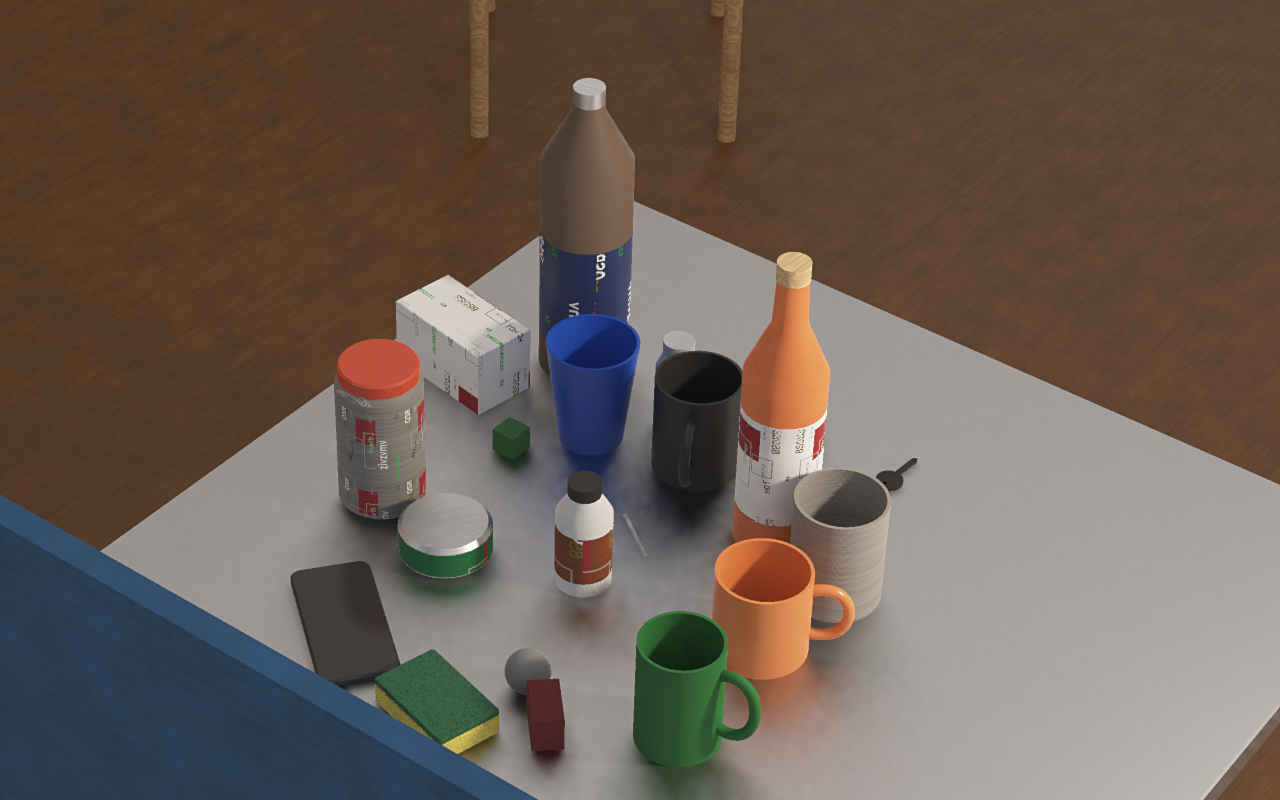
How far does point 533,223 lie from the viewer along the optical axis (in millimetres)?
4282

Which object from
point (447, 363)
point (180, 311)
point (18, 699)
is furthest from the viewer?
point (180, 311)

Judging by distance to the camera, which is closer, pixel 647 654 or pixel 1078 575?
pixel 647 654

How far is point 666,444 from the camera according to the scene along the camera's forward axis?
266.8 cm

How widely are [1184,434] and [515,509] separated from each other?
5.019 feet

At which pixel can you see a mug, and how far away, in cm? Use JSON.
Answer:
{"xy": [770, 607], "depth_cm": 244.0}

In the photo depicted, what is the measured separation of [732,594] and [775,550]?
0.080m

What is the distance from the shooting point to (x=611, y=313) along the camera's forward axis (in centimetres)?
276.5

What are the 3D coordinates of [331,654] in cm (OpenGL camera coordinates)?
(-26.4, -21.8, -248.7)

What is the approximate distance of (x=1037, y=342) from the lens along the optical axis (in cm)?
408.6

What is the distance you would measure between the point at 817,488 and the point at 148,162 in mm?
2079

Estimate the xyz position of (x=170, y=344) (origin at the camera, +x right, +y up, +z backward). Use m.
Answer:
(-0.650, 0.077, -4.023)

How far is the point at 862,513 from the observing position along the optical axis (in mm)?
2569

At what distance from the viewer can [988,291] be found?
418.0cm

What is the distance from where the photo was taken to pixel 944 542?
264.0cm

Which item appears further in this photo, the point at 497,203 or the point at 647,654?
the point at 497,203

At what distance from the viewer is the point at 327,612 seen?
2529mm

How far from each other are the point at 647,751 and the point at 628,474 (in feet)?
1.216
